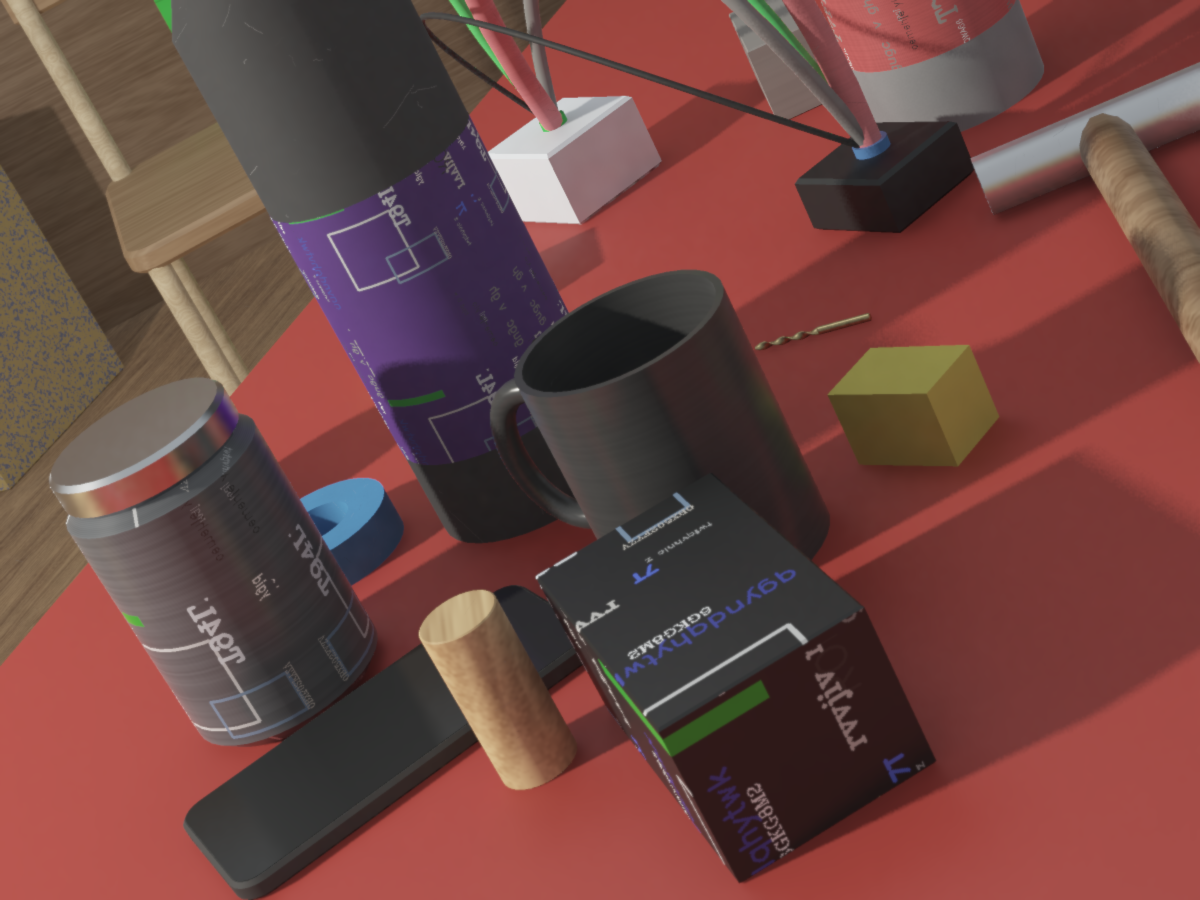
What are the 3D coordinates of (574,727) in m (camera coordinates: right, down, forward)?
(-0.009, 0.095, 0.746)

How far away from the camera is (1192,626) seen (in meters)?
0.645

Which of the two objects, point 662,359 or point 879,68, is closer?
point 662,359

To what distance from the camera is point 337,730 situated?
79.8 cm

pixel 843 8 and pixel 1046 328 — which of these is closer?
pixel 1046 328

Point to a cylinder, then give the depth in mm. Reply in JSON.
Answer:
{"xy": [498, 689], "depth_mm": 707}

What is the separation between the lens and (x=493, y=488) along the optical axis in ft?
2.879

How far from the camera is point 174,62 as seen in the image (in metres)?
3.861

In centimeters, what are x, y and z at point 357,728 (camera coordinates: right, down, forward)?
(-8.8, 10.1, 79.3)

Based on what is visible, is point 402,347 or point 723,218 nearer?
point 402,347

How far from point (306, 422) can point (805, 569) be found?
1.639 ft

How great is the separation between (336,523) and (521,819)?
0.900 ft

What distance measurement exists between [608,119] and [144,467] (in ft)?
1.530

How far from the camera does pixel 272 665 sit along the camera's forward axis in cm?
81.0

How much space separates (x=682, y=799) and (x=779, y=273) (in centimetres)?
39.3

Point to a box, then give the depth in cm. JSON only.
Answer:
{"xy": [737, 673], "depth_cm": 61.6}

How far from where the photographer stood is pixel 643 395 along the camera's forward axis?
72.7 cm

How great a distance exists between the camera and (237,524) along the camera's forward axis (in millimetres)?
792

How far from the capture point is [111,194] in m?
2.821
